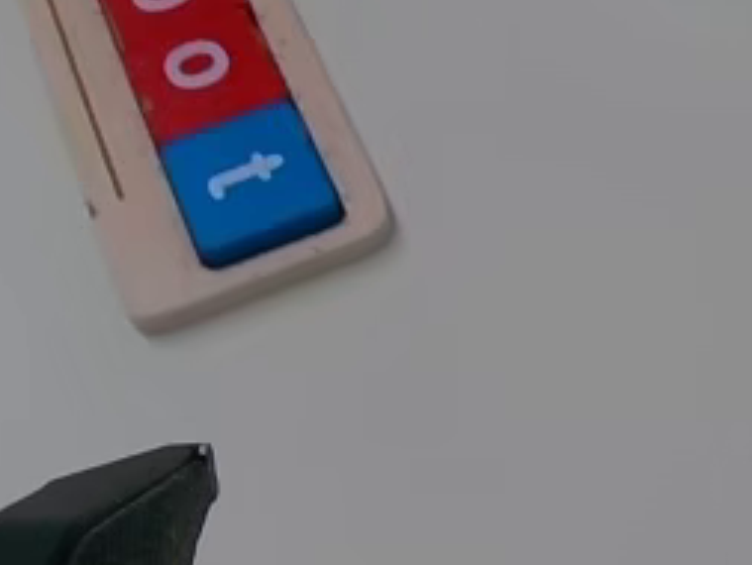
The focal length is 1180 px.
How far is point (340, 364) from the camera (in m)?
0.244
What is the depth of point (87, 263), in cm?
25.3
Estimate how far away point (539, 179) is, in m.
0.265
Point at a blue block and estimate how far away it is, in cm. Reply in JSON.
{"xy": [251, 179], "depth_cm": 25.7}
